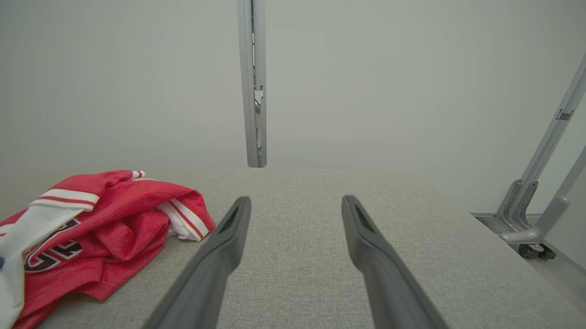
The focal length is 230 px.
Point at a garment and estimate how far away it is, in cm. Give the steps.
Pixel: (123, 214)
Endpoints: (54, 186), (117, 288)
Size in pixels = sqrt((117 - 54)^2 + (288 - 186)^2) = 120 px
Real size: about 11.3 cm
Depth = focal length * real size / size in pixels = 230 * 11.3 / 120 = 21.7 cm
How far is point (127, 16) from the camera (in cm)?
58.0
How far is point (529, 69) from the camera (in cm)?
65.5
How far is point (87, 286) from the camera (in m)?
0.19
